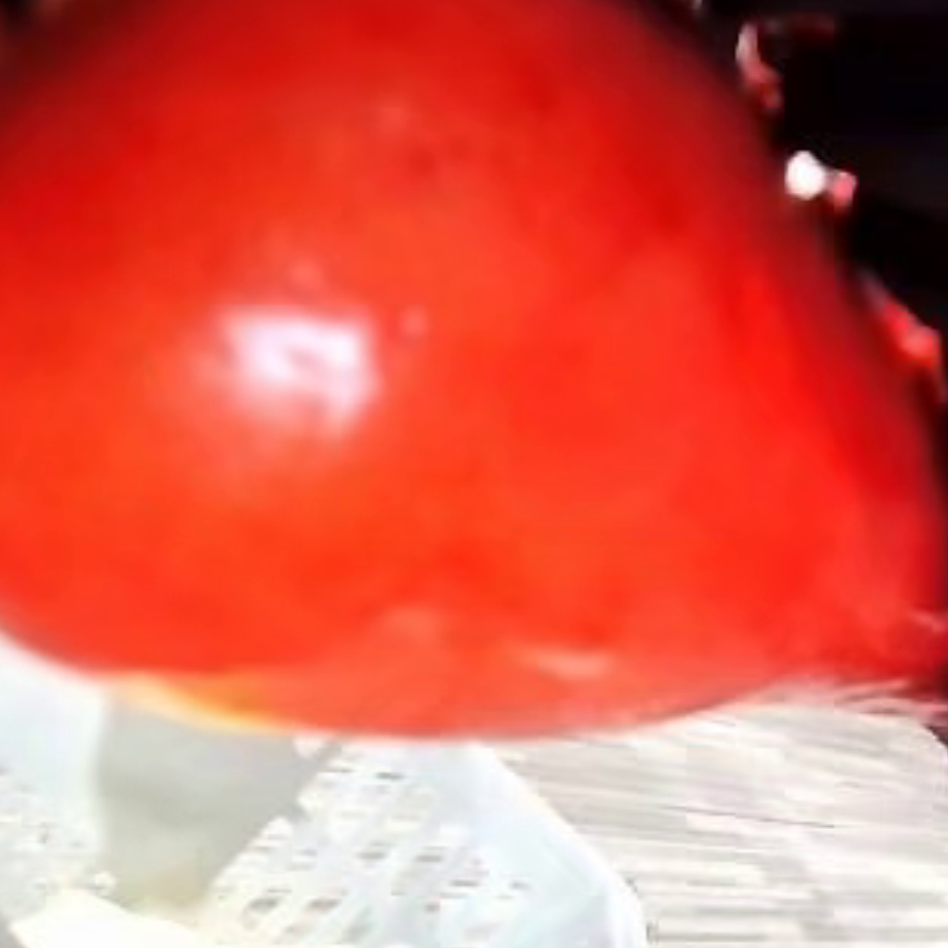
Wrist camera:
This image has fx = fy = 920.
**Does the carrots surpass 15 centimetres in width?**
No.

